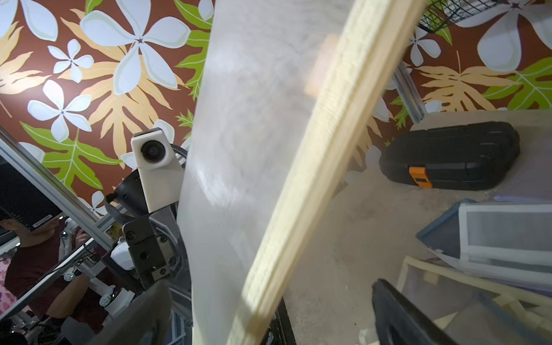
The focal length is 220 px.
The z-distance from the camera to pixel x=428, y=65 is 0.660 m.
From where the picture was taken, pixel x=51, y=292 is about 1.017 m away.
In this image, the depth of pixel x=94, y=140 is roughly 0.589 m.
The camera depth at pixel x=90, y=271 is 0.768 m.
Seen from the camera, pixel x=121, y=309 lies further off than pixel x=446, y=148 by about 0.634 m.
In camera coordinates, pixel x=414, y=204 has a depth of 0.518 m.
